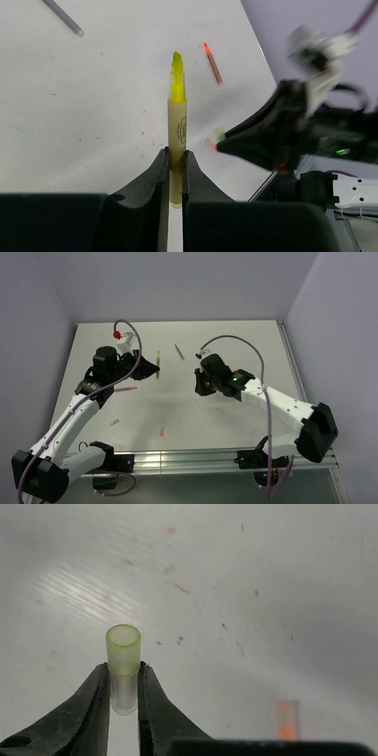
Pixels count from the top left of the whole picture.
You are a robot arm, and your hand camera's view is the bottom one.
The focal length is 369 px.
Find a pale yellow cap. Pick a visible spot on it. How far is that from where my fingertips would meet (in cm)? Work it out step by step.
Where the fingertips would meet: at (124, 674), depth: about 14.9 cm
Pale yellow cap: at (123, 659), depth: about 13.7 cm
Forward = object depth - fingertip depth = 13.7 - 14.9 = -1.2 cm
Right of the fingertips: about 0.0 cm
Down from the fingertips: about -0.7 cm
Total distance = sqrt(forward^2 + right^2 + down^2) = sqrt((-1.2)^2 + 0.0^2 + (-0.7)^2) = 1.4 cm
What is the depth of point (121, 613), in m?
0.294
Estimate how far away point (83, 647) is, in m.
0.308
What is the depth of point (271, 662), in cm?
26.9
